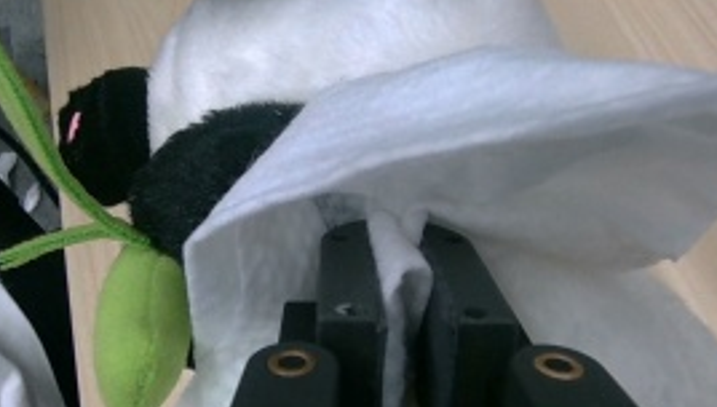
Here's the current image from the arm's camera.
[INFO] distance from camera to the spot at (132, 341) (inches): 5
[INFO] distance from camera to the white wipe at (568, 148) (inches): 4
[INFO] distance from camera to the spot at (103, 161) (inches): 7
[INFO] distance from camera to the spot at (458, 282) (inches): 3
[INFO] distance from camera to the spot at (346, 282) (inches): 3
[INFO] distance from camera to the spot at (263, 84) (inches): 5
